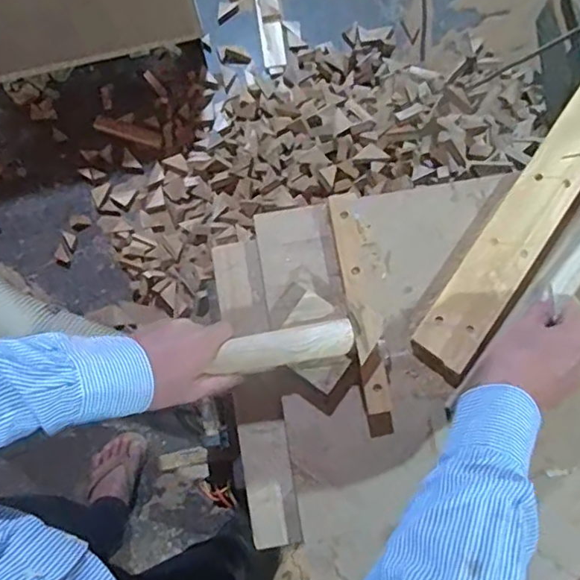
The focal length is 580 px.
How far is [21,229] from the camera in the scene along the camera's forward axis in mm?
1581

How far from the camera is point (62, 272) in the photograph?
154.1 cm

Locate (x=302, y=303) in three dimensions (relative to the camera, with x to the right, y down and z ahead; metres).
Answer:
(0.014, 0.014, 0.621)

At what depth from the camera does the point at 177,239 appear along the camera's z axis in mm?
1529

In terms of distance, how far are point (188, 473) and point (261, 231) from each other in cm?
95.4

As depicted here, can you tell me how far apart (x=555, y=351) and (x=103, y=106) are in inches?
57.40

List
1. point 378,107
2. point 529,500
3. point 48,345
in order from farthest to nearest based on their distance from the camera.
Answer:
point 378,107 → point 48,345 → point 529,500

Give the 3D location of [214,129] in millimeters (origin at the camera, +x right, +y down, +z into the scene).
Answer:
(-205, -436, 1592)

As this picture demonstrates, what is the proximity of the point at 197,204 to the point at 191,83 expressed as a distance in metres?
0.37

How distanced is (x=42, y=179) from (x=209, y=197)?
47.4 centimetres

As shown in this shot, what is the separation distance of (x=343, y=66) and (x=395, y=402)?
4.089 feet

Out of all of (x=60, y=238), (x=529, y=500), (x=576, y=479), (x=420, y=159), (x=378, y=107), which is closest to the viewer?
(x=529, y=500)

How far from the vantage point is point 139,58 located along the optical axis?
1.65 meters

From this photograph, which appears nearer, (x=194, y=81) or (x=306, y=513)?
(x=306, y=513)

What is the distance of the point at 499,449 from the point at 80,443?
47.87 inches

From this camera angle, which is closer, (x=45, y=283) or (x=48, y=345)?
(x=48, y=345)

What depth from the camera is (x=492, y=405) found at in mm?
496

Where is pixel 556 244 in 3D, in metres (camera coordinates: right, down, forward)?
(0.298, -0.050, 0.636)

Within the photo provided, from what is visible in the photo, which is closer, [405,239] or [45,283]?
[405,239]

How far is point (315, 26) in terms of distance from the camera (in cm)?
167.8

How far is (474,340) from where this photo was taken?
61.0 centimetres

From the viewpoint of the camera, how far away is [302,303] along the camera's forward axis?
621mm

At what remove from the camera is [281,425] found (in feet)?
2.07
